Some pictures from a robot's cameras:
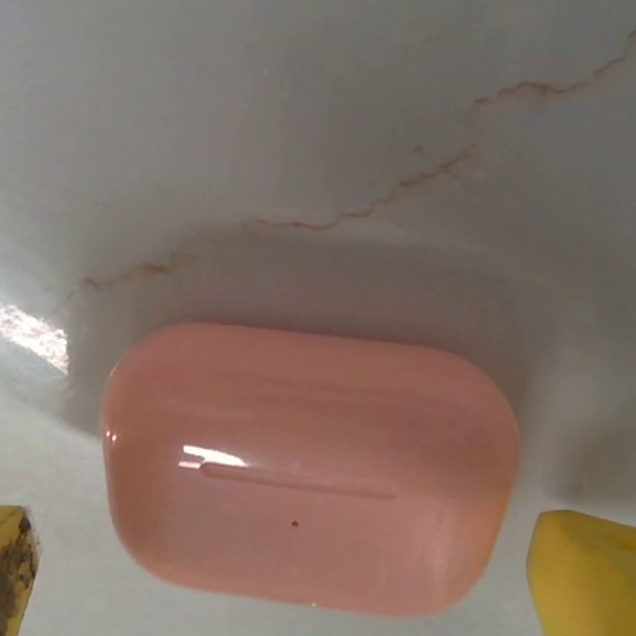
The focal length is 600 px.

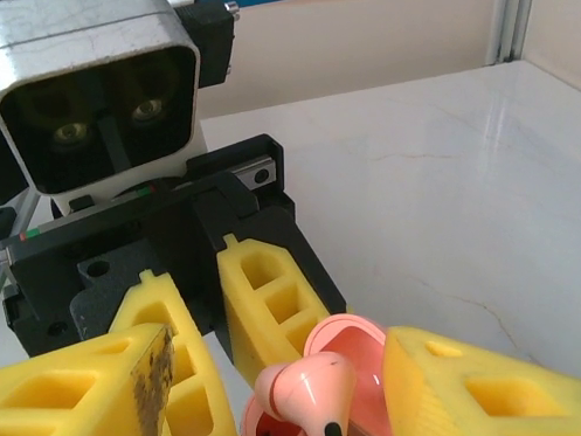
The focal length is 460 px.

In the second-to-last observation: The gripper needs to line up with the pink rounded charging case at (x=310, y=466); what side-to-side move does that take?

4 millimetres right.

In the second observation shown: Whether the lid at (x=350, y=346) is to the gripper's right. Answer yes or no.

Yes.

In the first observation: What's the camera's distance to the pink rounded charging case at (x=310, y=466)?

80 millimetres.

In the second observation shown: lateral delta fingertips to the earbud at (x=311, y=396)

7 millimetres right.

